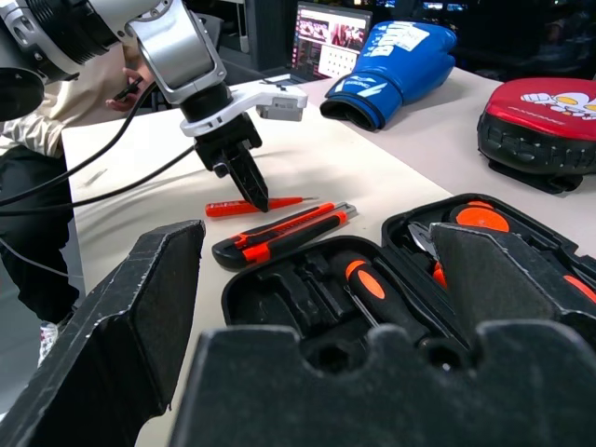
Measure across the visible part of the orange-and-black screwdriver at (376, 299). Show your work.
Physical size ≈ 2.5 cm
Opposite edges: (368, 309), (391, 285)
Size in pixels = √((391 - 368)² + (309 - 285)²) = 33 px
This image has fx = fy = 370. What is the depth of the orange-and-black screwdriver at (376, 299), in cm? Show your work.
Distance = focal length · physical size / size in pixels = 370 · 2.5 / 33 = 28.0 cm
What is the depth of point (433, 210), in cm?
35.1
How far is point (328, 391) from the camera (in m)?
0.043
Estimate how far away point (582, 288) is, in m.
0.268
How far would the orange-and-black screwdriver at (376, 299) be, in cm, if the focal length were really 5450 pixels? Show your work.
Distance = focal length · physical size / size in pixels = 5450 · 2.5 / 33 = 412.9 cm
